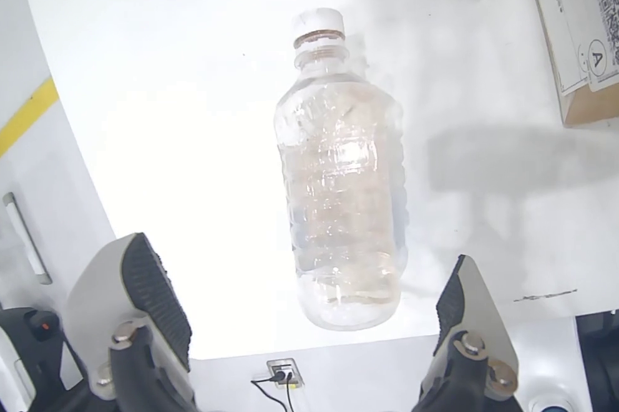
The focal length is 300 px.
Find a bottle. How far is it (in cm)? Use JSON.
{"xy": [342, 186], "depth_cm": 15.8}
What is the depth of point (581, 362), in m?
0.419
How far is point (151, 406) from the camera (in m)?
0.066
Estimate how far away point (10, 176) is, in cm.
133.5
